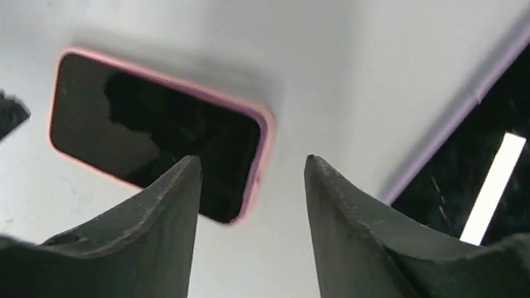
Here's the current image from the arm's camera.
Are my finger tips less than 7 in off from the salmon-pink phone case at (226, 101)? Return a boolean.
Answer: true
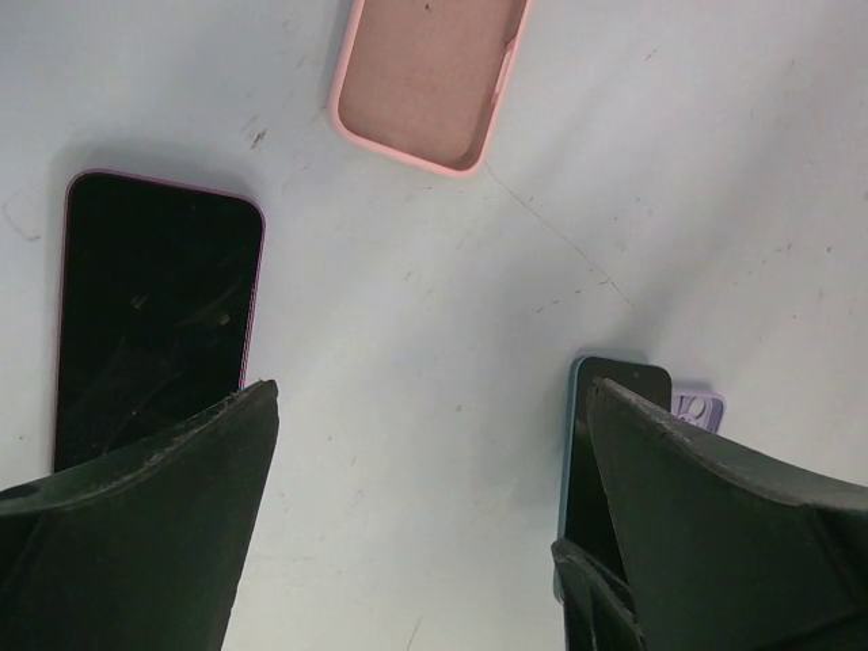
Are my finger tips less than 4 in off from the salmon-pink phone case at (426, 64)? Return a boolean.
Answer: false
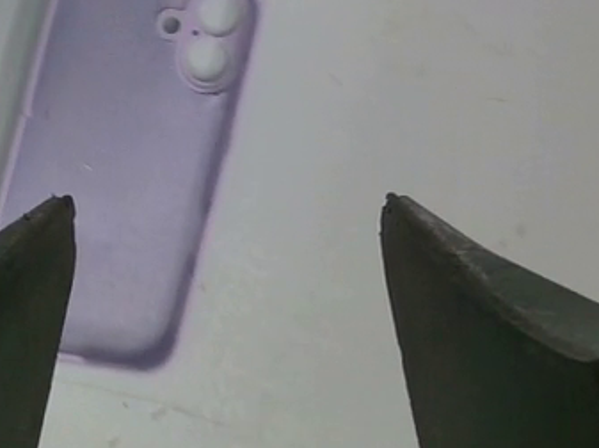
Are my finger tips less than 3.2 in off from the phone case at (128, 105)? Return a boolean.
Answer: false
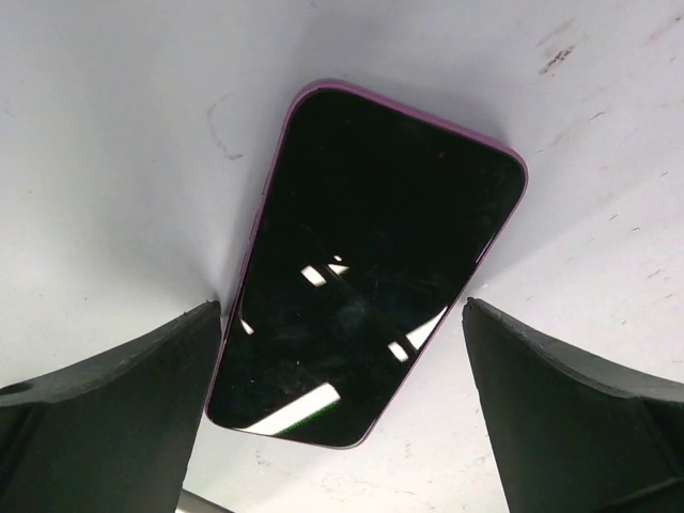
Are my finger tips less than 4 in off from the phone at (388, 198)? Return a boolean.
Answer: true
